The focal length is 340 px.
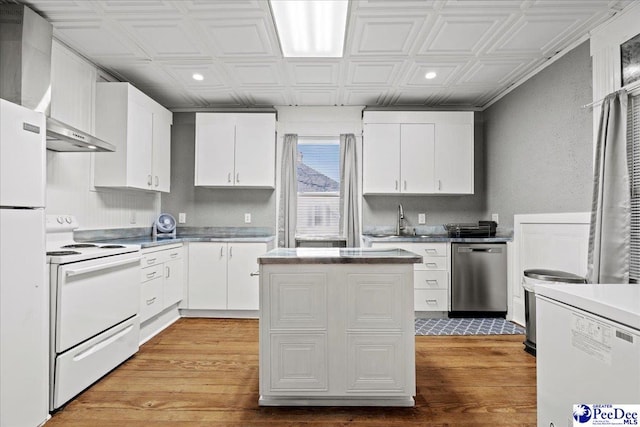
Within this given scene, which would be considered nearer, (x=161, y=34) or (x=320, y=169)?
(x=161, y=34)

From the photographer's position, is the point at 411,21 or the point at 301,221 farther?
the point at 301,221

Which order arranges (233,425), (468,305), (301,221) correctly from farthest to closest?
(301,221) → (468,305) → (233,425)

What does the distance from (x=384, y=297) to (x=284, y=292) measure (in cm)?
59

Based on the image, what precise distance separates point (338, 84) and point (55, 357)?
11.2ft

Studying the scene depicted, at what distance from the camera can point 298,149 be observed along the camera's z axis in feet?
15.3

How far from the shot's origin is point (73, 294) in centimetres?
210

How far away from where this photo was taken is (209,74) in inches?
139

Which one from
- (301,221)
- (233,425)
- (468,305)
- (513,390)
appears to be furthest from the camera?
(301,221)

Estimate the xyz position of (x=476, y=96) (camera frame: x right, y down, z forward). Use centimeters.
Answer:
(194, -145, 420)

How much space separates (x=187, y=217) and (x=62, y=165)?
1834 millimetres

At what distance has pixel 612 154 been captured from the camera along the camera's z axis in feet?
7.70

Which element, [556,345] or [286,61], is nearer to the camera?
[556,345]

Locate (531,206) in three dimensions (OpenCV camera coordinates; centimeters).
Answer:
(218, -7, 349)

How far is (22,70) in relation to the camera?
90.7 inches

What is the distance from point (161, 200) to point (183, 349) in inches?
90.3

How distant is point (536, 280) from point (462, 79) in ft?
7.21

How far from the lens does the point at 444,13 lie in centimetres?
248

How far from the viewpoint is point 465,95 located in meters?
4.16

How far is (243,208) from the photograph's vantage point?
15.1ft

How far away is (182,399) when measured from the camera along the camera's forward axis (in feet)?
7.06

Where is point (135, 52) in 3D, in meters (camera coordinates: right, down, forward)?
(-1.67, -1.46, 3.07)

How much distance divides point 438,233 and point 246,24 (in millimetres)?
3384
